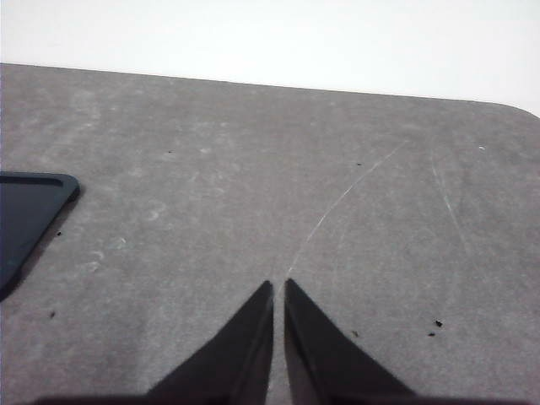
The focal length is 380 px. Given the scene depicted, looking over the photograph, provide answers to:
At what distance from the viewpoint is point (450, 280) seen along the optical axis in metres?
0.308

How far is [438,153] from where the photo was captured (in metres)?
0.516

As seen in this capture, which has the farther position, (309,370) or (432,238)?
(432,238)

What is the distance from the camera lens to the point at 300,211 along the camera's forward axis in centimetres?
36.9

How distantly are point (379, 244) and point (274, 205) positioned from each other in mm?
105

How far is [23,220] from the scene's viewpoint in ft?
1.021

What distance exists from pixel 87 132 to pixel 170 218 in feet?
0.682

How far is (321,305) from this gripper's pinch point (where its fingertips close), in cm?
15.9

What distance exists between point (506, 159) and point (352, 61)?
307 mm

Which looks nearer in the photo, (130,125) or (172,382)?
(172,382)

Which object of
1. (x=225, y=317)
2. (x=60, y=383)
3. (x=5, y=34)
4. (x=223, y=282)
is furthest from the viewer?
(x=5, y=34)

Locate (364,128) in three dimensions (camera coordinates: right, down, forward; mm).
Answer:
(131, -108, 565)

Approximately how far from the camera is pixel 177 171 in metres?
0.410

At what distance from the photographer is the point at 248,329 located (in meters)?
0.089

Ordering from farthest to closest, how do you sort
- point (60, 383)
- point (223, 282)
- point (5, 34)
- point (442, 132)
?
point (5, 34), point (442, 132), point (223, 282), point (60, 383)

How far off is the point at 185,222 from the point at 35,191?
0.460 feet

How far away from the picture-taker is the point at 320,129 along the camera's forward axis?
1.799ft

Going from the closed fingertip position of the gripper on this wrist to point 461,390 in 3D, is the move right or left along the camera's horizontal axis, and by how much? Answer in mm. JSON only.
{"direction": "right", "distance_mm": 110}

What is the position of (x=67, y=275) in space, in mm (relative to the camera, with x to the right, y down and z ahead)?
(-150, 53, 274)

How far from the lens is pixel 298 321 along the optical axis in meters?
0.093

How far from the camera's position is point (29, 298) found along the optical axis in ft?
0.832

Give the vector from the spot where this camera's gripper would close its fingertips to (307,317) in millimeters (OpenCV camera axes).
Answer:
(7, -1, -29)

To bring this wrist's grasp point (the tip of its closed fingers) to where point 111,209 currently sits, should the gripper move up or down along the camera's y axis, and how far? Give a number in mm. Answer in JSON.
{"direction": "up", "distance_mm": 22}

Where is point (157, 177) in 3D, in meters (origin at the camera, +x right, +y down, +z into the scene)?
(-0.124, -0.025, 0.396)

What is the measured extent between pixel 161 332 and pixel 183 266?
0.061m

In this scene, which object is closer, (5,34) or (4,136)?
(4,136)

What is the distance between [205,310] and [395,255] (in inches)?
6.62
